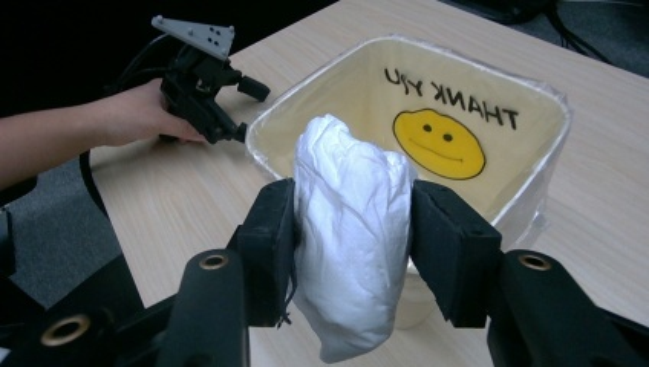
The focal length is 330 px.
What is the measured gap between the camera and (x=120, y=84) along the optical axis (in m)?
0.364

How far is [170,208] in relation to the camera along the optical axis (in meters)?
0.373

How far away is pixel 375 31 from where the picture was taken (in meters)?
0.536

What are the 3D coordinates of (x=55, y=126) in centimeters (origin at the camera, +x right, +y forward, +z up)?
(-27.4, 33.7, 5.8)

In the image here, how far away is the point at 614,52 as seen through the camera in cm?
136.6

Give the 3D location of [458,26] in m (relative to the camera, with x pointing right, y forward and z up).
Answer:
(0.210, 0.516, 0.244)

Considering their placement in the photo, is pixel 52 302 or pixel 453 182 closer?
pixel 453 182

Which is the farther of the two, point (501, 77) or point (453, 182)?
point (453, 182)

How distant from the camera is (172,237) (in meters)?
0.349

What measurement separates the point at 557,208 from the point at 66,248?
1374 millimetres

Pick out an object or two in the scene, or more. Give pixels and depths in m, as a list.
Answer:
- bin (345, 97): 0.278 m
- crumpled white wad (348, 222): 0.088 m

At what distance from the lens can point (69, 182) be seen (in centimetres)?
130.2

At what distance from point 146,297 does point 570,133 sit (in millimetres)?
472

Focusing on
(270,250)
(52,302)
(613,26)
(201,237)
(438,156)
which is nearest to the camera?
(270,250)

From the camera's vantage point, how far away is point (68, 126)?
340 millimetres

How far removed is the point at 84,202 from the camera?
1233 mm

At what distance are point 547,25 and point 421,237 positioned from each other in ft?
6.295

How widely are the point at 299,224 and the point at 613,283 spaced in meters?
0.306
